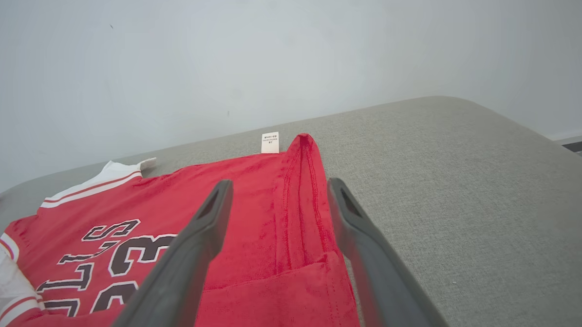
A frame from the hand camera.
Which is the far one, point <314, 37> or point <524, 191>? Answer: point <314, 37>
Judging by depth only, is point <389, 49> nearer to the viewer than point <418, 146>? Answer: no
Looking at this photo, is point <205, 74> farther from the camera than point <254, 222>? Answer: yes
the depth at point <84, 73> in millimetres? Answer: 563
